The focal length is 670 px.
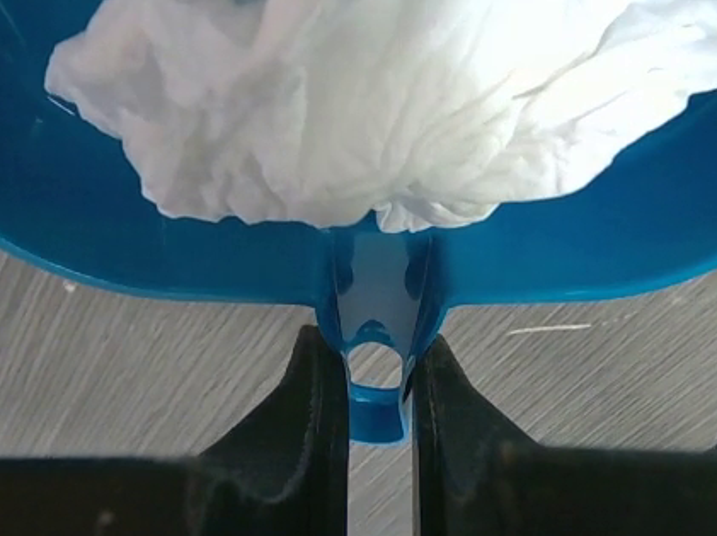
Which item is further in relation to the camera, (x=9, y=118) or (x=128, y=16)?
(x=9, y=118)

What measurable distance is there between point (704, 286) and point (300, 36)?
151 mm

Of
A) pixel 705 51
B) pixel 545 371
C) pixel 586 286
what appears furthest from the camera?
pixel 545 371

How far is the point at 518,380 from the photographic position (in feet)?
0.651

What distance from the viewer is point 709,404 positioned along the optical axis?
216 millimetres

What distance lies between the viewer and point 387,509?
24.0 cm

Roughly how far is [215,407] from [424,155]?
0.137 meters

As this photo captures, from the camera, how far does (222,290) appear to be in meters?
0.105

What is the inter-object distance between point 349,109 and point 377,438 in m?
0.093

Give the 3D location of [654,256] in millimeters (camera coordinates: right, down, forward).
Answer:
(43, -2, 94)

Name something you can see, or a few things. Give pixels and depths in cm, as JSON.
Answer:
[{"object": "blue dustpan", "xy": [5, 191], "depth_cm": 9.7}]

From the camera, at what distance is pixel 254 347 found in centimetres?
18.0

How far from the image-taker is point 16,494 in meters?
0.034

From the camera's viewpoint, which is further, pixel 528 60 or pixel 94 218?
pixel 94 218

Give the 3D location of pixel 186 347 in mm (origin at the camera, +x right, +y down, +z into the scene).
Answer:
(-45, 21, 177)

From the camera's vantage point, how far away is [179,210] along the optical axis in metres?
0.091

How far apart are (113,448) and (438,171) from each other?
0.162 metres

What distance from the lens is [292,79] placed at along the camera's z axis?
0.248ft
